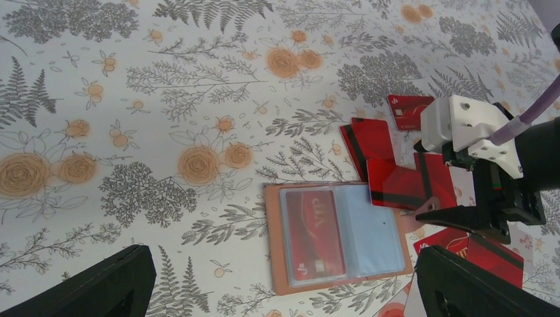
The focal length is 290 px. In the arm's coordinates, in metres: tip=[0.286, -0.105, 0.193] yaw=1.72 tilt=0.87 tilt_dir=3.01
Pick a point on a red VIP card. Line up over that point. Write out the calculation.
Red VIP card: at (407, 105)
Going straight down, the gripper lands at: (224, 270)
Gap right in the picture ≈ 0.239 m
Gap up in the picture ≈ 0.217 m
Picture right, in the arm's axes = (cos(yaw), sin(yaw)) = (cos(1.72), sin(1.72)) = (-0.149, 0.989)
Picture up, in the arm's axes = (-sin(yaw), cos(yaw)) = (-0.989, -0.149)
Move = gap right * picture right + gap up * picture up = 0.239 * (-0.149, 0.989) + 0.217 * (-0.989, -0.149) = (-0.250, 0.204) m
New position = tip + move = (0.286, -0.105) + (-0.250, 0.204) = (0.036, 0.099) m
Length of the move = sqrt((-0.250)^2 + 0.204^2) = 0.323 m
Lined up before the move (within 0.02 m)? 0.323 >= 0.02, so no
